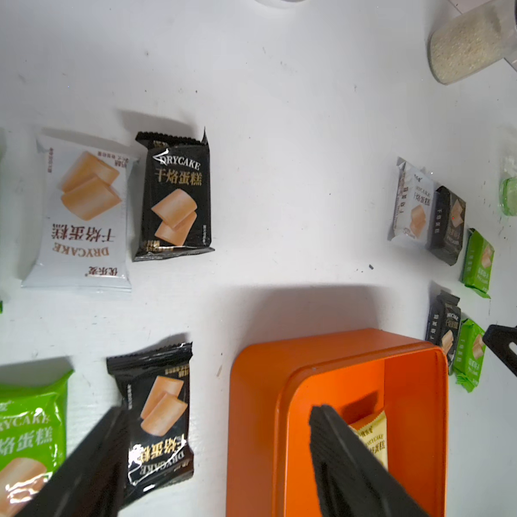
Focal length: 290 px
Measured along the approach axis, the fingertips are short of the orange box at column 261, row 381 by 0.068 m.
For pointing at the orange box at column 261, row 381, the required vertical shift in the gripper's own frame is down.
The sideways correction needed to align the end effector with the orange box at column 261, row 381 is 0.025 m to the right.
